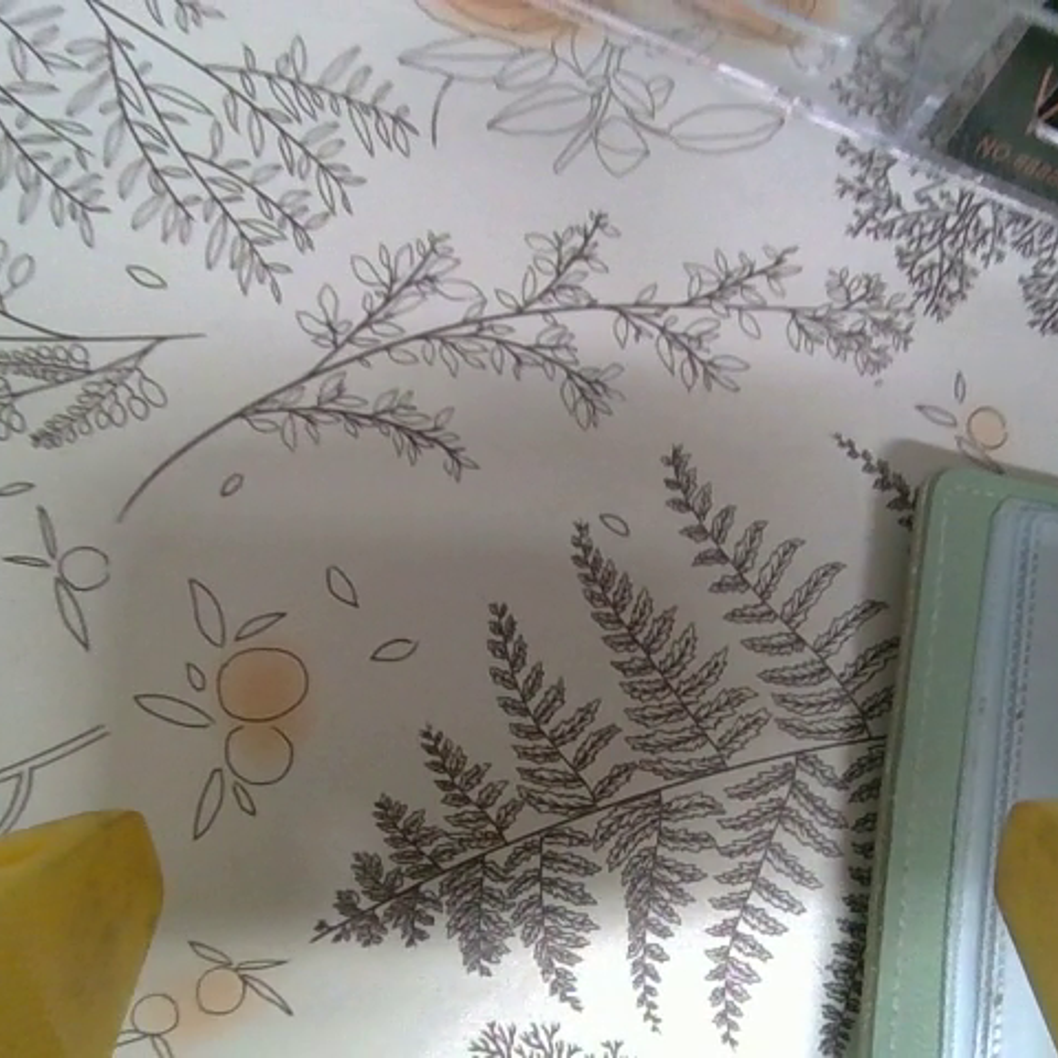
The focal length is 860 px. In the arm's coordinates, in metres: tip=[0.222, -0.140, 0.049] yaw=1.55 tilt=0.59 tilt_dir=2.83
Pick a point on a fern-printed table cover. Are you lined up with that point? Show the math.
Fern-printed table cover: pixel (408, 417)
Spot straight below the gripper: (533, 784)
Offset right in the image ≈ -0.019 m
Offset up in the image ≈ 0.056 m
Image right, in the arm's axes = (cos(yaw), sin(yaw)) = (cos(1.55), sin(1.55)) = (0.021, 1.000)
Image up, in the arm's axes = (-sin(yaw), cos(yaw)) = (-1.000, 0.021)
Move = offset right * image right + offset up * image up = -0.019 * (0.021, 1.000) + 0.056 * (-1.000, 0.021) = (-0.056, -0.018) m
Target = tip + move = (0.222, -0.140) + (-0.056, -0.018) = (0.166, -0.158) m
Distance to move = sqrt((-0.056)^2 + (-0.018)^2) = 0.059 m
Lined up (within 0.02 m)? 0.059 >= 0.02, so no
